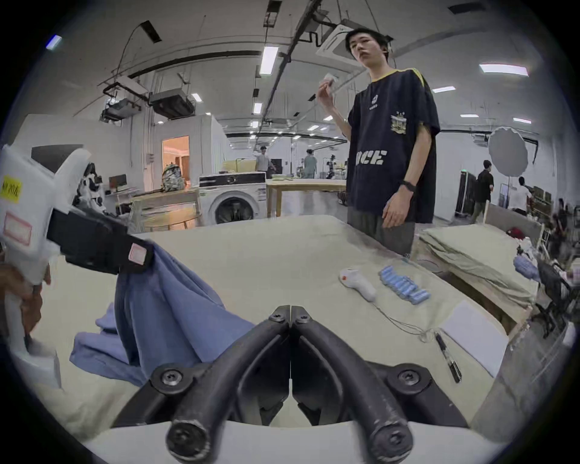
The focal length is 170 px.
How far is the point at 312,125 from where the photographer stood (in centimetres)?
736.6

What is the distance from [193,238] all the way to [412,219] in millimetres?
967

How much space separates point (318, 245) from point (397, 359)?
50.9 cm

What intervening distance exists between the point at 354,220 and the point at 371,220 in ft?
0.440

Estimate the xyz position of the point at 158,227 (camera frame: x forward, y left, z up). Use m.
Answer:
(1.364, 1.287, 0.044)

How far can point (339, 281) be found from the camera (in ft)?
1.514

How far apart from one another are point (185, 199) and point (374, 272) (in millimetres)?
1608

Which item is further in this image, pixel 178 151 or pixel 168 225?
pixel 178 151

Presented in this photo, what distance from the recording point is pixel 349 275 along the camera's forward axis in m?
0.443

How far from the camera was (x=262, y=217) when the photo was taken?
152.6 cm

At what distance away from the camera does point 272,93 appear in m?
4.539

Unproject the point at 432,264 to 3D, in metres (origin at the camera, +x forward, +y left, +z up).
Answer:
(1.038, -1.131, -0.256)

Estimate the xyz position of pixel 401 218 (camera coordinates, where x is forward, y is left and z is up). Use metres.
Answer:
(0.502, -0.379, 0.047)

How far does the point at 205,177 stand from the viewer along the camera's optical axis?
50.30 inches

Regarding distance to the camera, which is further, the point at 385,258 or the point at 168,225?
the point at 168,225

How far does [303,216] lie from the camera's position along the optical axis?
1.086 meters

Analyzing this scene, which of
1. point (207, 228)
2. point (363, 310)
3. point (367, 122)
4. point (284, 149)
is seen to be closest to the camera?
point (363, 310)

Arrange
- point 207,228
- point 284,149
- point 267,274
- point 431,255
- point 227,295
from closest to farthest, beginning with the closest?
point 227,295
point 267,274
point 207,228
point 431,255
point 284,149

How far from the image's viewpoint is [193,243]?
2.295 feet

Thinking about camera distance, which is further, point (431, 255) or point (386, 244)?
point (431, 255)

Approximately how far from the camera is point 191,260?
1.840 feet

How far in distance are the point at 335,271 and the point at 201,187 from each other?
50.23 inches

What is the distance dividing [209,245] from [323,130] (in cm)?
888.8
